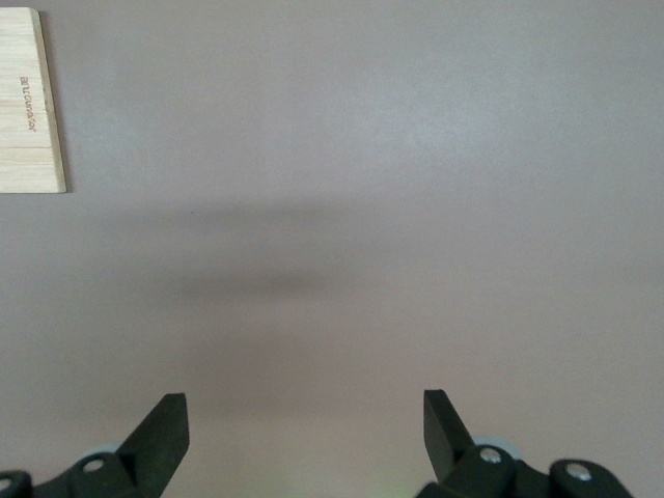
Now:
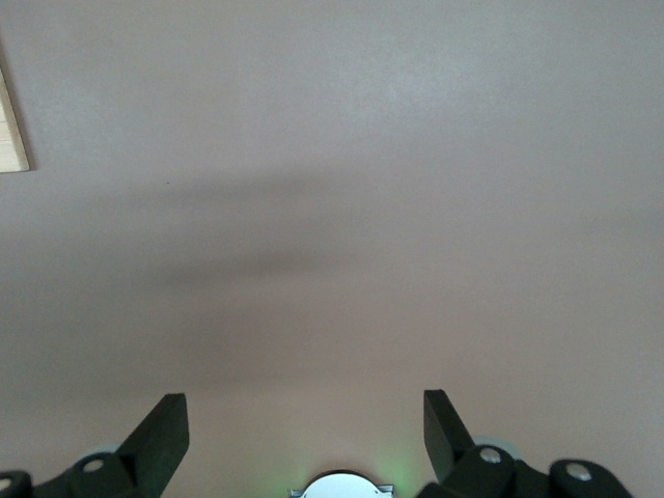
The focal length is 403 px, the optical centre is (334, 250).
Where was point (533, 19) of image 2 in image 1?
[549, 82]
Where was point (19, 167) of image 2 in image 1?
[57, 189]
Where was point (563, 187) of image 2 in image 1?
[574, 241]
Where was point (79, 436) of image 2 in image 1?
[81, 452]
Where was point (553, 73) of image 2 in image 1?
[567, 132]
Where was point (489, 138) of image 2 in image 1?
[502, 190]
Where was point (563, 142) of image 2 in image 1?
[575, 198]
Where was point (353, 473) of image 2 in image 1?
out of view
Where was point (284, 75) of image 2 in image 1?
[310, 120]
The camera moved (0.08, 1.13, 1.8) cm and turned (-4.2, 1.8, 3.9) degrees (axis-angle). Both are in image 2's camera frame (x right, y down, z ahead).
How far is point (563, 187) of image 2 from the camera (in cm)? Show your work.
In image 1: (574, 241)
Lens distortion: small
Corrected for the turn = (574, 241) rotated by (4.2, -1.8, -3.9) degrees = (556, 196)
Parallax in y = 196 - 187 = 9 px, too small to triangulate
Estimated depth ≈ 55.1 cm
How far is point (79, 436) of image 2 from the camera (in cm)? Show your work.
In image 1: (81, 452)
Lens distortion: small
Corrected for the turn = (81, 452) rotated by (4.2, -1.8, -3.9) degrees = (86, 436)
Parallax in x = 86 - 79 = 7 px, too small to triangulate
Estimated depth ≈ 68.6 cm
